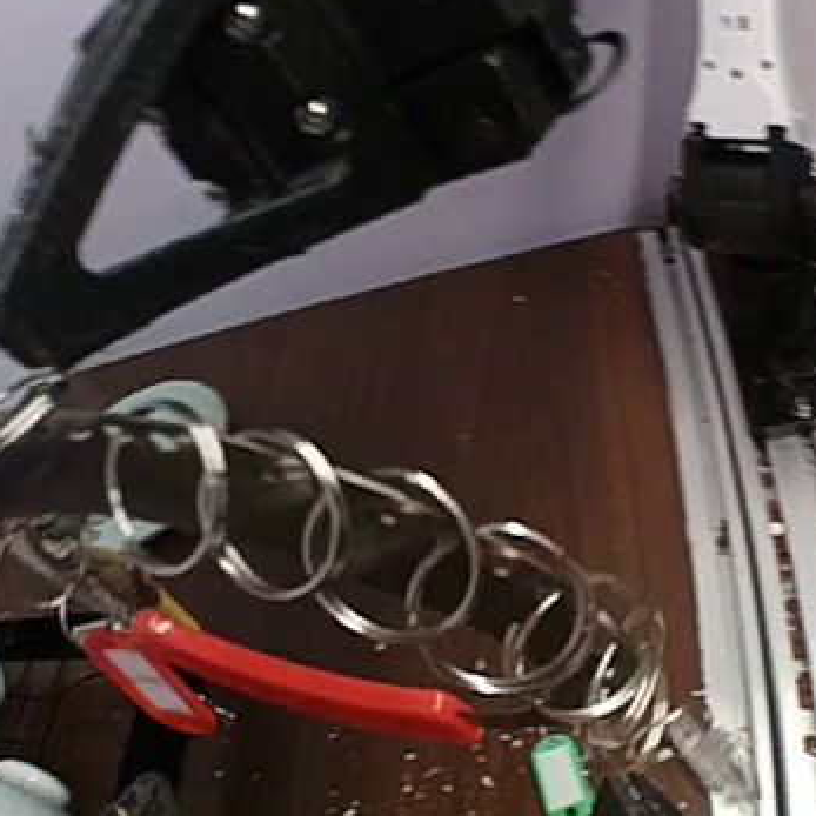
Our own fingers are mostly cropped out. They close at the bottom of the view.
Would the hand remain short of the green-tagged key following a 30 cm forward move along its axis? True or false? False.
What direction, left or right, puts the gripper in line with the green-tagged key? Hmm, right.
